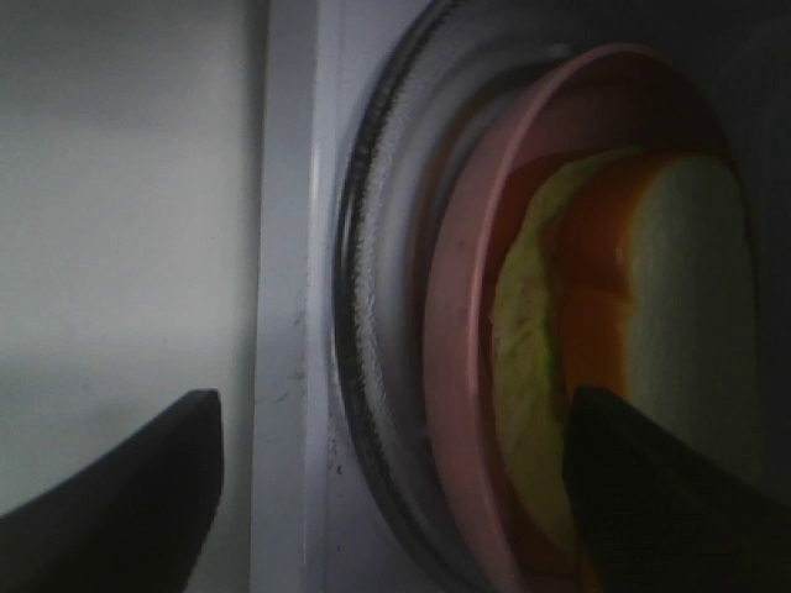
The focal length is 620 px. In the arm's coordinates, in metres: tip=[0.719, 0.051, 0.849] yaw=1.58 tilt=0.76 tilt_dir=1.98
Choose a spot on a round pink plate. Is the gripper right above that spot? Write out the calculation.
Round pink plate: at (452, 310)
Spot straight below the gripper: (183, 351)
Gap right in the picture ~ 0.038 m
Gap up in the picture ~ 0.019 m
Picture right, in the arm's axes = (cos(yaw), sin(yaw)) = (cos(1.58), sin(1.58)) = (-0.009, 1.000)
Picture up, in the arm's axes = (-sin(yaw), cos(yaw)) = (-1.000, -0.009)
Move = gap right * picture right + gap up * picture up = 0.038 * (-0.009, 1.000) + 0.019 * (-1.000, -0.009) = (-0.019, 0.038) m
Target = tip + move = (0.719, 0.051) + (-0.019, 0.038) = (0.700, 0.089) m
Length of the move = sqrt((-0.019)**2 + 0.038**2) = 0.042 m
Lined up (within 0.02 m)? 0.042 >= 0.02, so no
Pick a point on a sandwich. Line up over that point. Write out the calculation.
Sandwich: at (692, 310)
Spot straight below the gripper: (183, 351)
Gap right in the picture ~ 0.125 m
Gap up in the picture ~ 0.013 m
Picture right, in the arm's axes = (cos(yaw), sin(yaw)) = (cos(1.58), sin(1.58)) = (-0.009, 1.000)
Picture up, in the arm's axes = (-sin(yaw), cos(yaw)) = (-1.000, -0.009)
Move = gap right * picture right + gap up * picture up = 0.125 * (-0.009, 1.000) + 0.013 * (-1.000, -0.009) = (-0.014, 0.125) m
Target = tip + move = (0.719, 0.051) + (-0.014, 0.125) = (0.705, 0.176) m
Length of the move = sqrt((-0.014)**2 + 0.125**2) = 0.126 m
Already lined up (within 0.02 m)? 0.126 >= 0.02, so no
